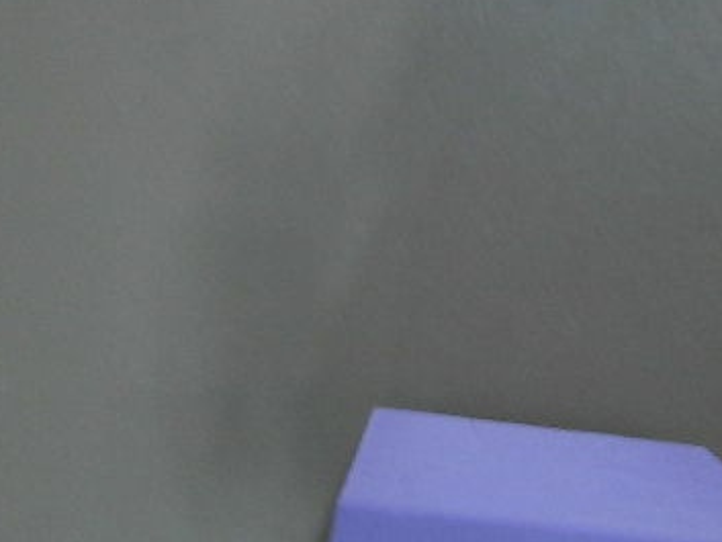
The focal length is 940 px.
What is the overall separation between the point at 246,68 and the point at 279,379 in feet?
0.198

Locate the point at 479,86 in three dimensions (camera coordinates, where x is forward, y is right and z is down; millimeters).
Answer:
(180, 23, -36)

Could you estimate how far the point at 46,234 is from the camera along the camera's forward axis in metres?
0.189

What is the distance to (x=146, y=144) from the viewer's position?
0.611 feet

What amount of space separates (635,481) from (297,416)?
71mm

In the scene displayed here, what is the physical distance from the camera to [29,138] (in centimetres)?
18.9

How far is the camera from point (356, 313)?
183 millimetres

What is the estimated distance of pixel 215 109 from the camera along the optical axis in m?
0.185

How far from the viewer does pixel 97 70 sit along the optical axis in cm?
18.7

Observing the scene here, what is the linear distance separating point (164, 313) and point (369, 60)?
63 millimetres

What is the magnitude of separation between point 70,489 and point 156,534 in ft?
0.061

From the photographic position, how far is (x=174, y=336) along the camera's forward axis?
0.187 meters

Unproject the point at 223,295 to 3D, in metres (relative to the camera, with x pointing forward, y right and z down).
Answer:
(0.185, -0.026, 0.005)

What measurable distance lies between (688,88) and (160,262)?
4.24 inches

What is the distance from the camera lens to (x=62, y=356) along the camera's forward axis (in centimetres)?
18.9

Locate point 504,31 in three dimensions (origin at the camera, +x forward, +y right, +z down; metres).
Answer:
(0.179, 0.028, -0.047)

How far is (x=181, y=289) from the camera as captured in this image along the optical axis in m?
0.186

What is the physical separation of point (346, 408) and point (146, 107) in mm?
70
